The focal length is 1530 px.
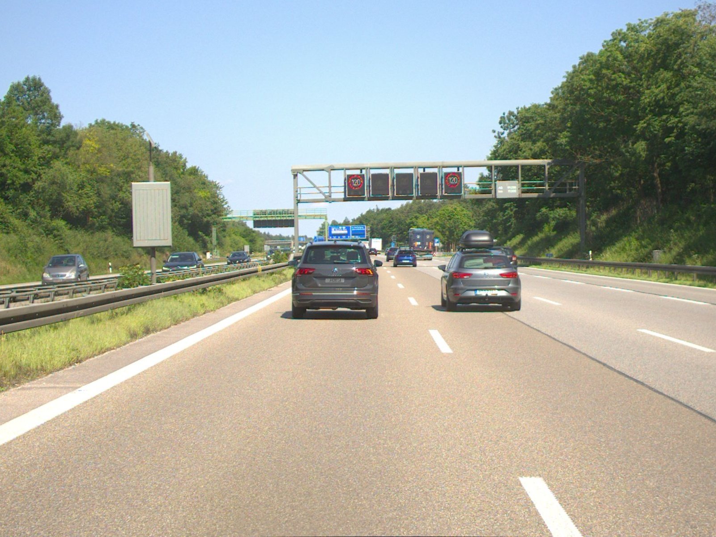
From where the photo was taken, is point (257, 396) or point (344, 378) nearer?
point (257, 396)

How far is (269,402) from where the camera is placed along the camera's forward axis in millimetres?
14958

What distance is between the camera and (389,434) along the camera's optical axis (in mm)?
12395

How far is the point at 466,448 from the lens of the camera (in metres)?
11.6

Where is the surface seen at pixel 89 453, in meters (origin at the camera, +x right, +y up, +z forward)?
(-1.96, -1.34, 11.23)

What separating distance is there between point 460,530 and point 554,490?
151cm

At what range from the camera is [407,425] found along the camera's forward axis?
13065 millimetres

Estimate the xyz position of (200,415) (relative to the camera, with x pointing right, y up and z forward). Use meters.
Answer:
(-1.41, -1.31, 13.75)

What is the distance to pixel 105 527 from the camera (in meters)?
8.29

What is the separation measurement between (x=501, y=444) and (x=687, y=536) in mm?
3732

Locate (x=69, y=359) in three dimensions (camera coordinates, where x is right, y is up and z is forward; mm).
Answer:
(-3447, -1081, 18381)

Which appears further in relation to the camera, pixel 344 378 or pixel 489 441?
pixel 344 378

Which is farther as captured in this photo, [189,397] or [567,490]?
[189,397]

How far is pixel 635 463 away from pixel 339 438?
255 cm

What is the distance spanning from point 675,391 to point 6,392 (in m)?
6.91

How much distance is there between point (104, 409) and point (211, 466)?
390 centimetres

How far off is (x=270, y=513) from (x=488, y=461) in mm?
2587

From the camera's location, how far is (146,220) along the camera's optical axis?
40192 mm

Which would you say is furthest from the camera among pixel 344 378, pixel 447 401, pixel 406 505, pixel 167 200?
pixel 167 200

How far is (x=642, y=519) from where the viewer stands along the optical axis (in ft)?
28.3

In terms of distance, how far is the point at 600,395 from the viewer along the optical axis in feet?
51.2

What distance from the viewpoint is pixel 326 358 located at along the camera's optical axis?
20834 millimetres

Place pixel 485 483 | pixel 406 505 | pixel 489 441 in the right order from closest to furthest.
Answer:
pixel 406 505 < pixel 485 483 < pixel 489 441
